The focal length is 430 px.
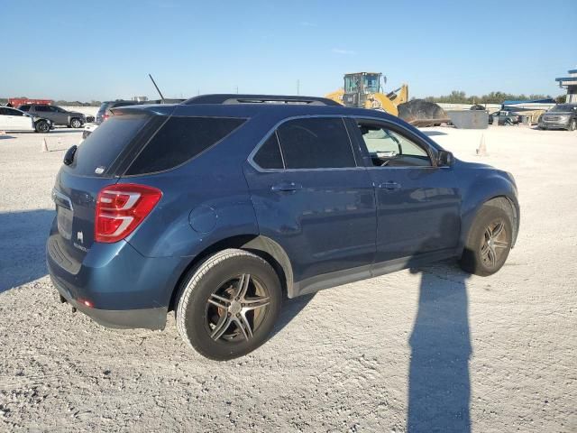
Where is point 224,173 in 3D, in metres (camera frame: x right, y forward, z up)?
(-0.44, 2.96, 0.30)

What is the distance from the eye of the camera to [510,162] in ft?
45.6

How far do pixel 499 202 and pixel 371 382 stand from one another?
288 centimetres

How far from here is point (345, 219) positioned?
3.46 metres

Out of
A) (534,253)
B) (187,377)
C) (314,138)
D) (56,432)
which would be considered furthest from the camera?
(534,253)

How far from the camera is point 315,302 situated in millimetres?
4066

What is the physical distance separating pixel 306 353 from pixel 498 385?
131cm

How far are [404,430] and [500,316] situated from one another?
184 cm

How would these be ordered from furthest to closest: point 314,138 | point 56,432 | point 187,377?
point 314,138
point 187,377
point 56,432

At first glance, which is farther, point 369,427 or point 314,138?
point 314,138

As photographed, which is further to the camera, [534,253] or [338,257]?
[534,253]

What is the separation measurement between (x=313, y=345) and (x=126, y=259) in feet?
5.06

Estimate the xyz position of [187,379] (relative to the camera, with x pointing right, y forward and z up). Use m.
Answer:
(-0.68, 2.91, -1.10)

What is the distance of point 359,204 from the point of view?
11.6 ft

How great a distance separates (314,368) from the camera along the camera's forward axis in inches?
119

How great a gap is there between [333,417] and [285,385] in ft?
1.37

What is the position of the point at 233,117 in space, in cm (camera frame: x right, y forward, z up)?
(-41, 317, 73)

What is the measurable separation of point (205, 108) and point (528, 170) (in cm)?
1178

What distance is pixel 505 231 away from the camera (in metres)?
4.73

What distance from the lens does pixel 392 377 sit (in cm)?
292

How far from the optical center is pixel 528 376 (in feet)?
9.62

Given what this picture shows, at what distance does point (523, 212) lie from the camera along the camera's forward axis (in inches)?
298

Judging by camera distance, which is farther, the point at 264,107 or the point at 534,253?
the point at 534,253
